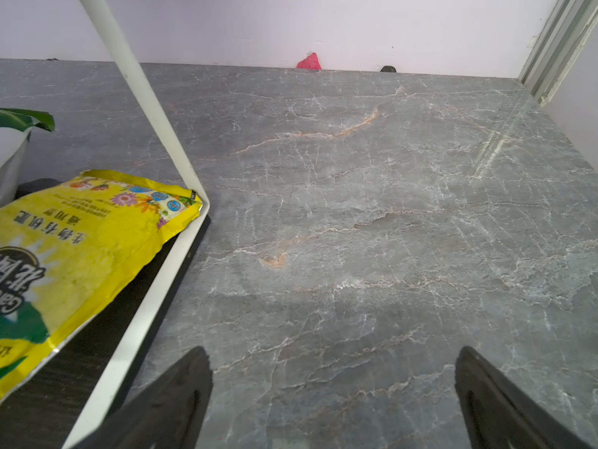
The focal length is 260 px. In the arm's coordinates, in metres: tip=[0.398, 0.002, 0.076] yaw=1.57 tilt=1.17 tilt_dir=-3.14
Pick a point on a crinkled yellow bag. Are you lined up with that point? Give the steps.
Crinkled yellow bag: at (62, 253)
Where the gripper would land if it went straight down: (330, 393)
Offset right in the picture ≈ -0.153 m
Offset up in the picture ≈ 0.055 m
Picture right, in the arm's axes = (cos(yaw), sin(yaw)) = (cos(1.57), sin(1.57)) = (0.001, 1.000)
Picture up, in the arm's axes = (-sin(yaw), cos(yaw)) = (-1.000, 0.001)
Move = offset right · picture right + offset up · picture up = -0.153 · (0.001, 1.000) + 0.055 · (-1.000, 0.001) = (-0.055, -0.153) m
New position = tip + move = (0.398, 0.002) + (-0.055, -0.153) = (0.343, -0.151) m
Distance to move = √((-0.055)² + (-0.153)²) = 0.163 m
Lined up (within 0.02 m)? 0.163 ≥ 0.02, so no
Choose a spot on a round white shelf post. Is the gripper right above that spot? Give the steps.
Round white shelf post: at (137, 87)
Where the gripper would land if it went straight down: (330, 393)
Offset right in the picture ≈ -0.104 m
Offset up in the picture ≈ 0.112 m
Picture right, in the arm's axes = (cos(yaw), sin(yaw)) = (cos(1.57), sin(1.57)) = (0.001, 1.000)
Picture up, in the arm's axes = (-sin(yaw), cos(yaw)) = (-1.000, 0.001)
Move = offset right · picture right + offset up · picture up = -0.104 · (0.001, 1.000) + 0.112 · (-1.000, 0.001) = (-0.112, -0.104) m
New position = tip + move = (0.398, 0.002) + (-0.112, -0.104) = (0.286, -0.102) m
Distance to move = √((-0.112)² + (-0.104)²) = 0.153 m
Lined up (within 0.02 m)? 0.153 ≥ 0.02, so no
